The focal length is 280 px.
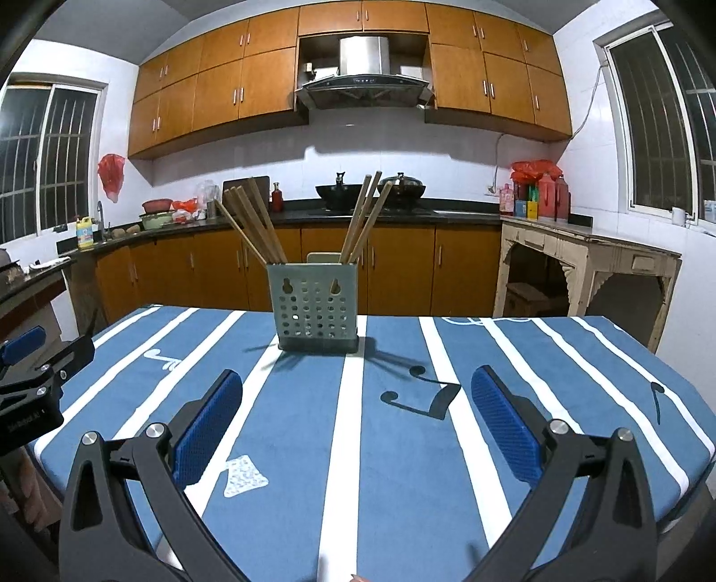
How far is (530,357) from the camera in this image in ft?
1.270

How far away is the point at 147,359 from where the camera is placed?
364mm

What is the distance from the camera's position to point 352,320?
409 mm

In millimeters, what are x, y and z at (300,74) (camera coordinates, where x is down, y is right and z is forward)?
(-1508, -400, 1458)

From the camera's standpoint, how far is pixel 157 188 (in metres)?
2.033

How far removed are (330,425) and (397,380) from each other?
0.120m

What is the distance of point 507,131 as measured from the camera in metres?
1.674

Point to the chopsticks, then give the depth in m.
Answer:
(251, 224), 0.340 m

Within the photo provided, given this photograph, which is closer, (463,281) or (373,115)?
(463,281)

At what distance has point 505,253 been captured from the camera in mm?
1388

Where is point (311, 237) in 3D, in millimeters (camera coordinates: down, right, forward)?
(-304, -260, 1536)

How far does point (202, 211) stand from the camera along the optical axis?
6.594 ft

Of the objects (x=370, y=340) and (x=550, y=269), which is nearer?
(x=370, y=340)

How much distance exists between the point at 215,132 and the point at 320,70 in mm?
964

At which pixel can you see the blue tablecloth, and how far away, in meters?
(394, 448), 0.244 meters

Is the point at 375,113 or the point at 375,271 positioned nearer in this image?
the point at 375,271

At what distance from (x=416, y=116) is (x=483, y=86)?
0.593 m

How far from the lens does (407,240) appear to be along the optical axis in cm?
150.8

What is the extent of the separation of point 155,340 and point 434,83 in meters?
1.931
